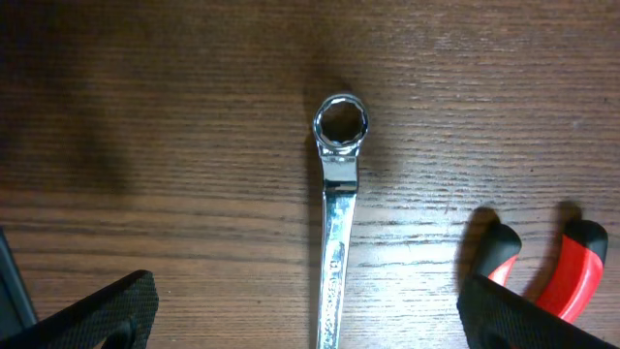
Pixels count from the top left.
**Question:** Would it be a mistake to describe the wrench at [339, 151] as being to the right of the red pliers at [569, 291] in this photo? Answer in JSON.
**Answer:** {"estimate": "yes"}

**Question:** Tapping the red pliers at [569, 291] on its right edge sends it which way, toward the centre or away from the centre of the image? Answer in JSON.
**Answer:** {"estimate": "toward the centre"}

